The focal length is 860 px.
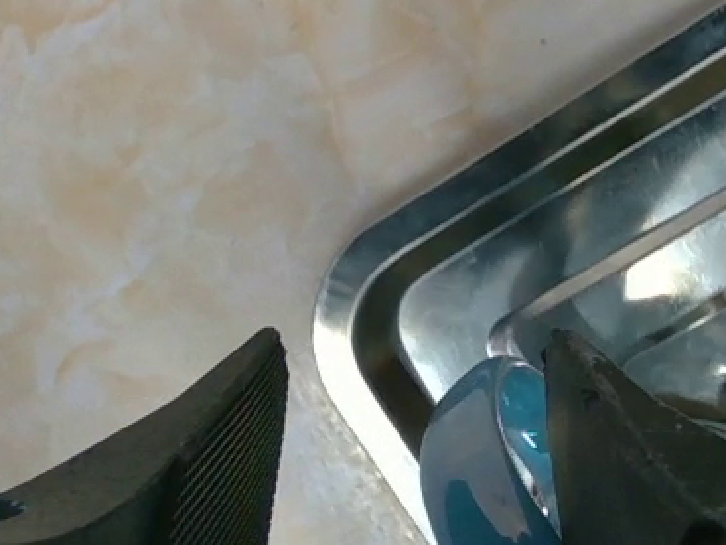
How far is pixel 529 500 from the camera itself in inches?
5.57

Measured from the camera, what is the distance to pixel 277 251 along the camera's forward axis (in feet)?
0.785

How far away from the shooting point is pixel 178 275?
0.812ft

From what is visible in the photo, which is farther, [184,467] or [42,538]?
[184,467]

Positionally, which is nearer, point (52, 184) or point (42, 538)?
point (42, 538)

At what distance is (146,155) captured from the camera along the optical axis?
241mm

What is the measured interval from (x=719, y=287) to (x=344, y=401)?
0.104 meters

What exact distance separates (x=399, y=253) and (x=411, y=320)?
0.066ft

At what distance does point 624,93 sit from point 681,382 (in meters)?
0.078

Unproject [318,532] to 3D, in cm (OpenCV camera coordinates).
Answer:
(-1.3, 7.7, 25.6)

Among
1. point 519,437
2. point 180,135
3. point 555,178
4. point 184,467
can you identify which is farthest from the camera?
point 180,135

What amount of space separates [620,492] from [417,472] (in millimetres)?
147

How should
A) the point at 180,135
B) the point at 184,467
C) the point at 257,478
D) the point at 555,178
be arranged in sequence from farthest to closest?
the point at 180,135 → the point at 555,178 → the point at 257,478 → the point at 184,467

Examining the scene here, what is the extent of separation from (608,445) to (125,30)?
186 mm

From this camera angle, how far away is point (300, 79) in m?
0.227

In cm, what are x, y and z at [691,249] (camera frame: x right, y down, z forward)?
(8.4, -0.6, 21.4)

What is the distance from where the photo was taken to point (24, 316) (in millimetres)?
261

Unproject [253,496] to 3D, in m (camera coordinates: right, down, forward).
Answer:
(-0.015, 0.030, 0.118)

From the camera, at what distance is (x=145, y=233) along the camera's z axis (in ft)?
0.810

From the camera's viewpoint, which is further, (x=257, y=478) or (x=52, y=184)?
(x=52, y=184)

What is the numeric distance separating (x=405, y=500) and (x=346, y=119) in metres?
0.107

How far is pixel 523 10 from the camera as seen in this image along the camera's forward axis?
0.211 m

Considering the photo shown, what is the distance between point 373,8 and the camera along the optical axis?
0.718 feet
